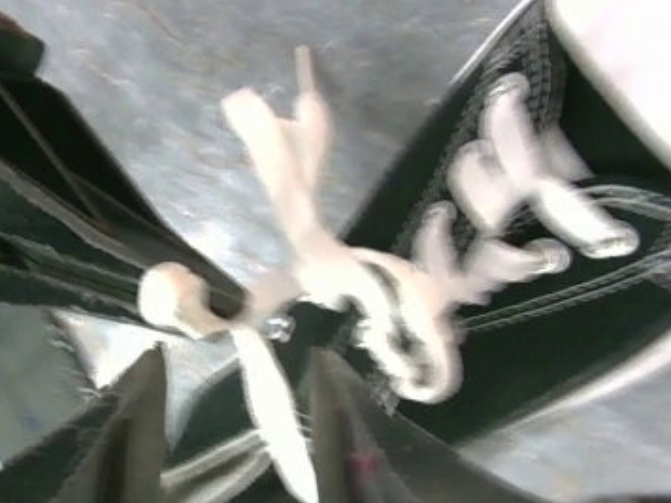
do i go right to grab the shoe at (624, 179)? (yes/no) yes
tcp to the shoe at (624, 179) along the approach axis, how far About 3.6 cm along the axis.
